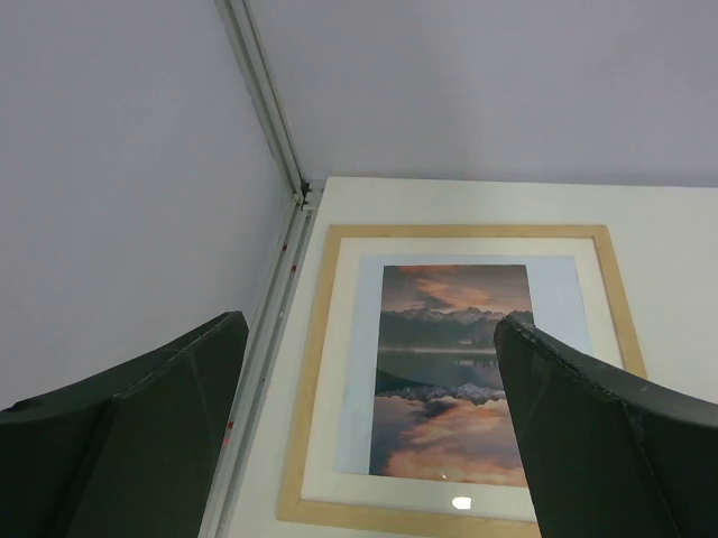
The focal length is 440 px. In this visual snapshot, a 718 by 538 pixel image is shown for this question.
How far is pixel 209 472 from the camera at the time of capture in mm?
119

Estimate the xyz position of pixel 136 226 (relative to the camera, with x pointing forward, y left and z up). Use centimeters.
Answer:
(42.1, 22.1, 4.2)

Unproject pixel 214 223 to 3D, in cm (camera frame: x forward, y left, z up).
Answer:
(56.0, 19.2, 5.9)

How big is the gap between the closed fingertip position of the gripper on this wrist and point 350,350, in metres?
0.440

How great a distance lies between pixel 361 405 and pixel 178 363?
460 mm

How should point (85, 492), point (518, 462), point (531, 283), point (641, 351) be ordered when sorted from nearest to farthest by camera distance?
point (85, 492) → point (518, 462) → point (641, 351) → point (531, 283)

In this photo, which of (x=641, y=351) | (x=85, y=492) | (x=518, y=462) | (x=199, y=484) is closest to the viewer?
(x=85, y=492)

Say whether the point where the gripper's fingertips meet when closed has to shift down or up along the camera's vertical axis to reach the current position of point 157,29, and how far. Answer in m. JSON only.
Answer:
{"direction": "up", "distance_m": 0.257}

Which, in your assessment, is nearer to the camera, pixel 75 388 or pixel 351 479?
pixel 75 388

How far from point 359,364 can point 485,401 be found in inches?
6.33

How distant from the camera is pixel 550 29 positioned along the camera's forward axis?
52.8 centimetres

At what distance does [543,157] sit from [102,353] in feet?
2.117

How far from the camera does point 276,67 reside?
2.048 ft

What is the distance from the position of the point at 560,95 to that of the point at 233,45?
44.3 cm

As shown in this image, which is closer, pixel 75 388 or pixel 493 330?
pixel 75 388

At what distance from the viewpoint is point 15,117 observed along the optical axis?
0.973ft

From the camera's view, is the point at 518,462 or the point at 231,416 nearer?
the point at 518,462

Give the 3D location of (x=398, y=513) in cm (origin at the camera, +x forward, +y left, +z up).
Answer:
(46.6, -3.7, -26.2)

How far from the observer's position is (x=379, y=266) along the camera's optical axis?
0.653 m

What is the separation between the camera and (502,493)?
18.34 inches

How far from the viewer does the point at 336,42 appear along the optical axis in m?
0.581

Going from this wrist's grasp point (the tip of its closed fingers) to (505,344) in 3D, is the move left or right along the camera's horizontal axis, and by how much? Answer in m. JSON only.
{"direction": "right", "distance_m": 0.043}

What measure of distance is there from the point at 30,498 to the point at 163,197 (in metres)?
0.444

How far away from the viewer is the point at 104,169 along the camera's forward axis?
37.7cm

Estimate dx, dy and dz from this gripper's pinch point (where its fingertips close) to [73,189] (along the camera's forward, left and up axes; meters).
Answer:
(0.198, 0.234, 0.083)

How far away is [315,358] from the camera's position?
581 millimetres

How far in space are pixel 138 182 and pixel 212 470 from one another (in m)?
0.372
